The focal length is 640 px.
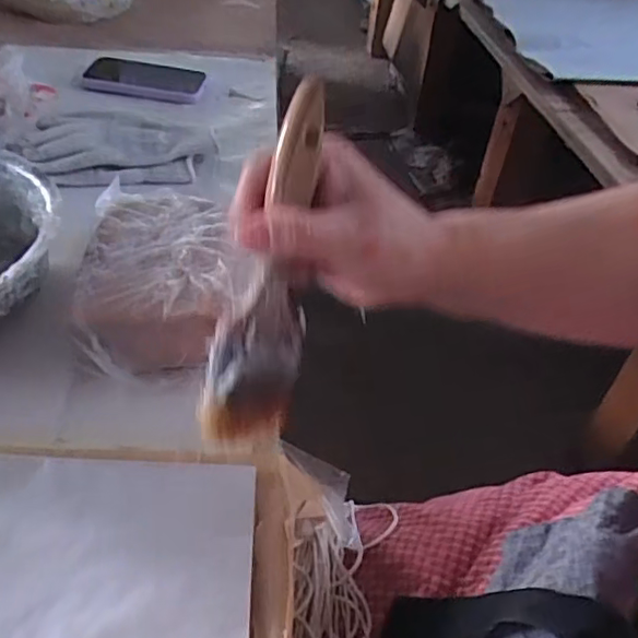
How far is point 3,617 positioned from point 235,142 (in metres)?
0.535

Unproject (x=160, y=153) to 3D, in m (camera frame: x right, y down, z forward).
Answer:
(-0.165, -0.171, 0.651)

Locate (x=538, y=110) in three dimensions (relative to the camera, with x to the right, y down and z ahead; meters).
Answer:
(0.402, -0.384, 1.209)

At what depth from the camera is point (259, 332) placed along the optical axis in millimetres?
298

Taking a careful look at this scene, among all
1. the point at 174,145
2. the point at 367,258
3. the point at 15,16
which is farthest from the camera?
the point at 15,16

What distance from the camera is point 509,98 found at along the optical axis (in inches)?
52.92

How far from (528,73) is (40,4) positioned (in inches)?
35.10

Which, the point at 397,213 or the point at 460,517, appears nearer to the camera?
the point at 397,213

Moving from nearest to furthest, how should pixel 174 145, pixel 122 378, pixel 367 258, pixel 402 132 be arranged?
pixel 367 258 < pixel 122 378 < pixel 174 145 < pixel 402 132

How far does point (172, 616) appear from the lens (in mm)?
330

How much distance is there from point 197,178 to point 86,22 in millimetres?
508

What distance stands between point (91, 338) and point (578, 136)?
0.982 metres

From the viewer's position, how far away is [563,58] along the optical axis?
1313 millimetres

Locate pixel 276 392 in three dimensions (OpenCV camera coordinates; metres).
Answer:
(-0.021, 0.037, 0.315)

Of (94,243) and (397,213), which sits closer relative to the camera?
(397,213)

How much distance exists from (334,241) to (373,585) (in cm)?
26.1

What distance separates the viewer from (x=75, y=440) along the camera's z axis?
0.411 m

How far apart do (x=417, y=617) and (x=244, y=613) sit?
0.117 metres

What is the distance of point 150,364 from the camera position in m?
0.444

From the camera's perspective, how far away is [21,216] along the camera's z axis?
51.7 cm

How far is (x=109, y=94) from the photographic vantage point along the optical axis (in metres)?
0.762

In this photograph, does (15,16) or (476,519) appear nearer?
(476,519)

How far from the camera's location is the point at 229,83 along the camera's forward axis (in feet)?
2.688
